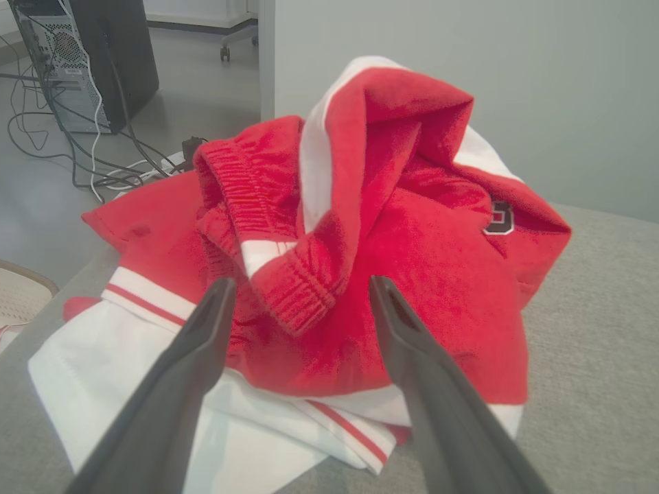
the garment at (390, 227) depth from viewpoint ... 14.1 cm
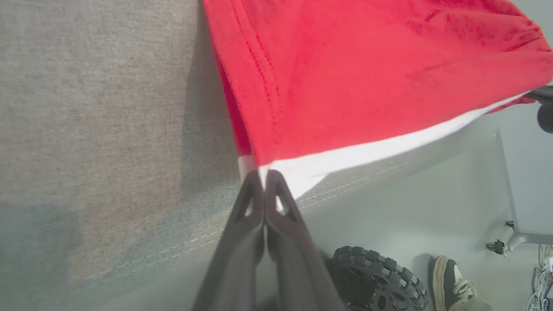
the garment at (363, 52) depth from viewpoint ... 19.7 cm
